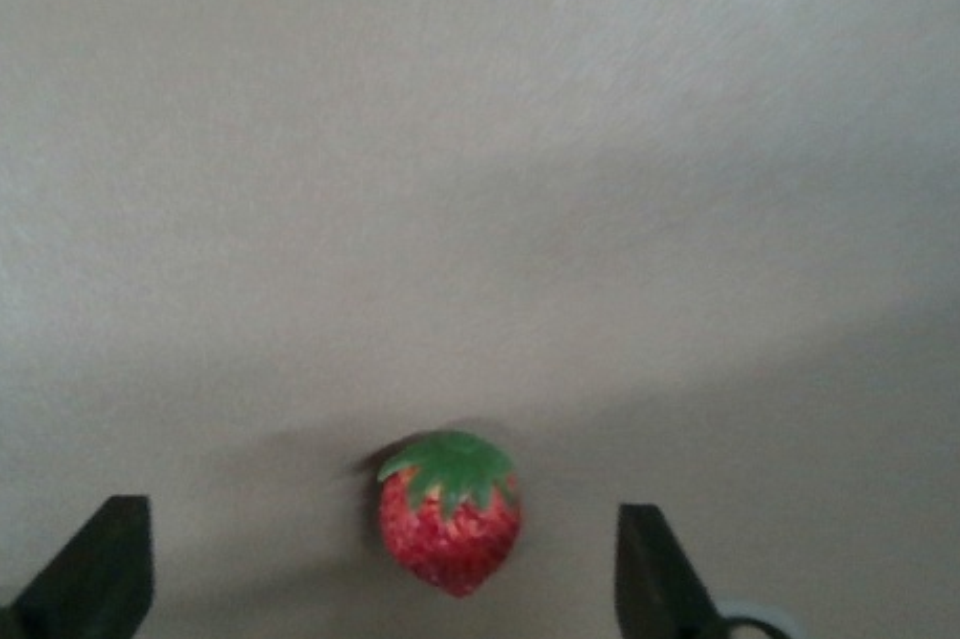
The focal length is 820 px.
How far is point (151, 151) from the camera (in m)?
0.185
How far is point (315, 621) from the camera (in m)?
0.190
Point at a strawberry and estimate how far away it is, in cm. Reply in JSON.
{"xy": [451, 512], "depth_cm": 16.0}
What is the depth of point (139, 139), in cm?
18.5
